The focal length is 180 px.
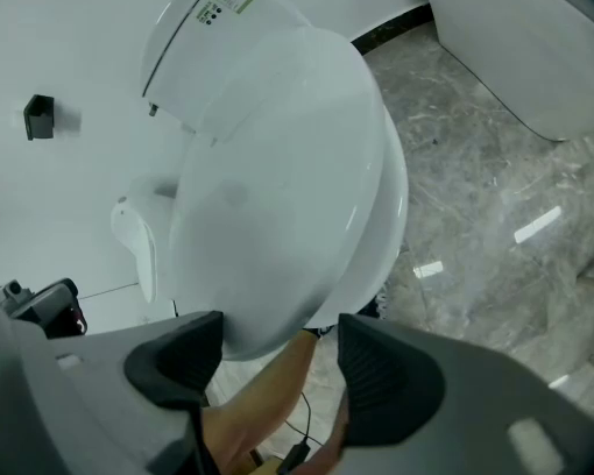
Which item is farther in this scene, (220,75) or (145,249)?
(145,249)

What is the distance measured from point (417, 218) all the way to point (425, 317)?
306 millimetres

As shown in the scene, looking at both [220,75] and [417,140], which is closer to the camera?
[220,75]

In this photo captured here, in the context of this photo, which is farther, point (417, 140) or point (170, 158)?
point (170, 158)

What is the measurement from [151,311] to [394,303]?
1779 millimetres

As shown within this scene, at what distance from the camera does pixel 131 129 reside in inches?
21.03

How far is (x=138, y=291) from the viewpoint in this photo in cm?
116.5

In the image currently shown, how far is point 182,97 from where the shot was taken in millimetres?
302

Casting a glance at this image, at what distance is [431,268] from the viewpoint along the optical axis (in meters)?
0.462

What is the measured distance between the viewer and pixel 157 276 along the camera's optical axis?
2.324ft

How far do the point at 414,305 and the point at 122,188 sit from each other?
166.9 centimetres

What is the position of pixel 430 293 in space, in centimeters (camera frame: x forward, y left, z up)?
(46.1, -40.4, -17.3)

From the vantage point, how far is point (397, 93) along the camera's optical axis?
48.9 centimetres

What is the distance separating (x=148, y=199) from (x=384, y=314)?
49.65 inches

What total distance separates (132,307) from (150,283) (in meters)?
0.839

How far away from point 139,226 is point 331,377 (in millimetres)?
1240

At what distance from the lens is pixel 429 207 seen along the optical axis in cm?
46.4

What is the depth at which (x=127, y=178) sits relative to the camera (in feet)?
2.594

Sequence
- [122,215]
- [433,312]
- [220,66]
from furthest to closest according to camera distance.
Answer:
1. [122,215]
2. [433,312]
3. [220,66]

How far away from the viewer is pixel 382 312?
0.525 m

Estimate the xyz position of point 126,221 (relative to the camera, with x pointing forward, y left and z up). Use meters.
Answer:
(0.759, 0.996, 0.079)

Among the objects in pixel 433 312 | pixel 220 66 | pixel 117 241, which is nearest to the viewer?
pixel 220 66

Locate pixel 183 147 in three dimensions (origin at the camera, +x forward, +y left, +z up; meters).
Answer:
(0.782, 0.623, 0.498)
